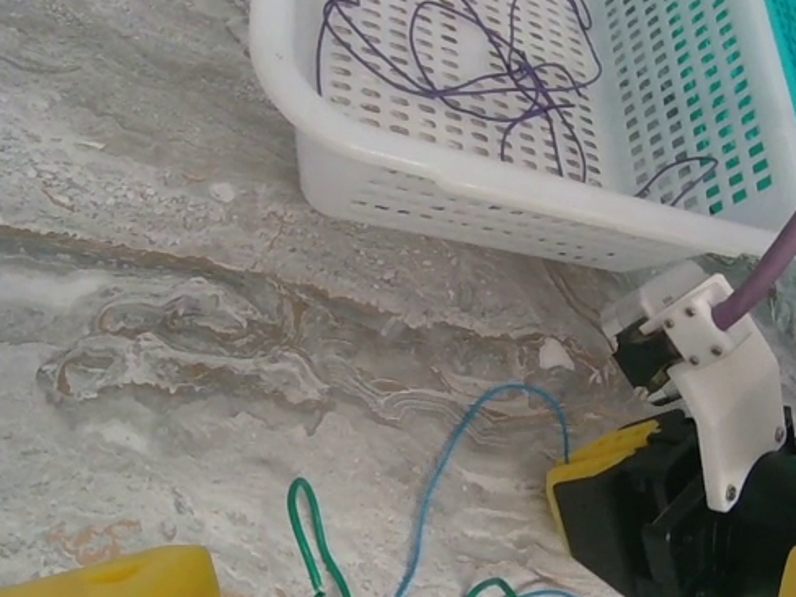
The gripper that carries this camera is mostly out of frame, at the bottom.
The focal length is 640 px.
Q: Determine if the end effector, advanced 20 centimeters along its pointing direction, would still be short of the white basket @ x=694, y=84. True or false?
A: True
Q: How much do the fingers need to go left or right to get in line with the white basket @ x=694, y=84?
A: 0.115 meters to the right
